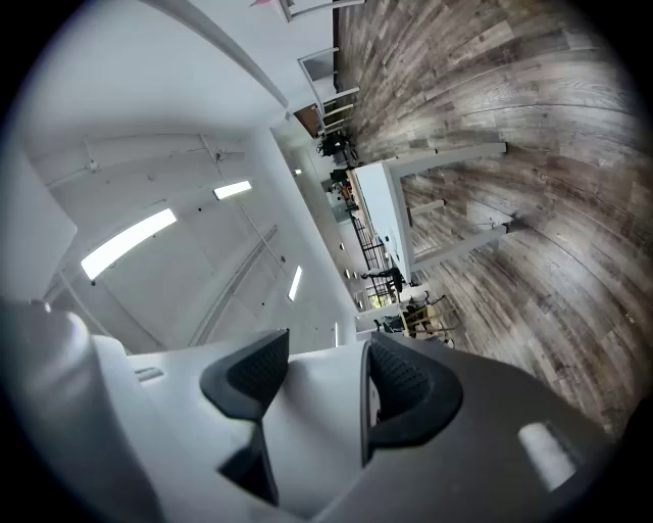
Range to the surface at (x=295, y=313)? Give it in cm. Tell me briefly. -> Measured from the camera, the surface at (x=295, y=313) is 442.1cm away.
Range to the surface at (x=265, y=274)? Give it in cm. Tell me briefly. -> Measured from the camera, the surface at (x=265, y=274) is 367.7cm away.
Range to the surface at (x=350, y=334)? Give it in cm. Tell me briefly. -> Measured from the camera, the surface at (x=350, y=334) is 597.1cm away.
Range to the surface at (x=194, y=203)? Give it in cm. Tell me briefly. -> Measured from the camera, the surface at (x=194, y=203) is 202.0cm away.
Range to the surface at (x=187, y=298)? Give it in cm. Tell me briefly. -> Measured from the camera, the surface at (x=187, y=298) is 162.7cm away.
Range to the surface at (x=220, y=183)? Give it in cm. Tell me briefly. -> Measured from the camera, the surface at (x=220, y=183) is 267.4cm away.
